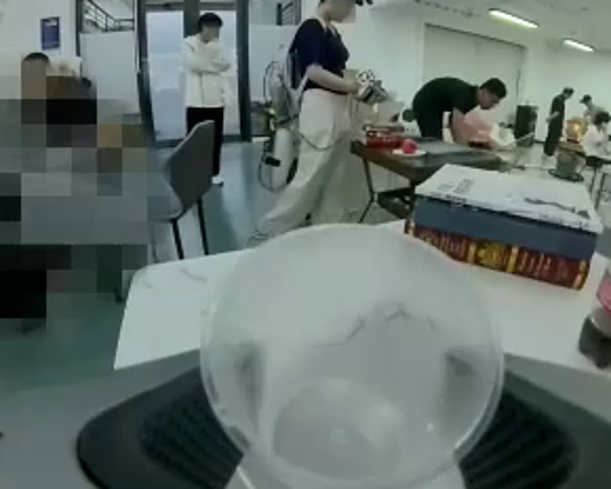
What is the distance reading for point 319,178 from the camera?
175.7cm

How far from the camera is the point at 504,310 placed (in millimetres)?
337

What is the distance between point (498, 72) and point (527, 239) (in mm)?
6372

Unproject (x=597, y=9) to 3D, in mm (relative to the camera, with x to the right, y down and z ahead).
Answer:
(3763, -2983, 2409)

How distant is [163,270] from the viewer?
0.450 metres

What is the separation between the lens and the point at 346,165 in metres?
1.852

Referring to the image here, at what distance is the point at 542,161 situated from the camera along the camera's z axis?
4406 mm

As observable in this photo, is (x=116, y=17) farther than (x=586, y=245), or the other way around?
(x=116, y=17)

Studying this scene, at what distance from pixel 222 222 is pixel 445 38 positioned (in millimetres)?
5194

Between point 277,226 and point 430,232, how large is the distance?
1.588 metres

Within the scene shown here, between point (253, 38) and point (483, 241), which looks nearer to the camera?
point (483, 241)

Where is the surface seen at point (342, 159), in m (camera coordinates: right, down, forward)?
(0.213, -0.500, 1.810)

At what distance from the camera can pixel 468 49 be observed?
467.4 cm

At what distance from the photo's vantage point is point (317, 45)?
4.530 feet

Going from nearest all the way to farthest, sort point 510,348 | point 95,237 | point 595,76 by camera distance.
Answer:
point 95,237 → point 510,348 → point 595,76

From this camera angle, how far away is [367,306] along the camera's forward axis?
3.74 inches

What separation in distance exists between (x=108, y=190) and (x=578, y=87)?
6.510 m

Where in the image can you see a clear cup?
(348,359)
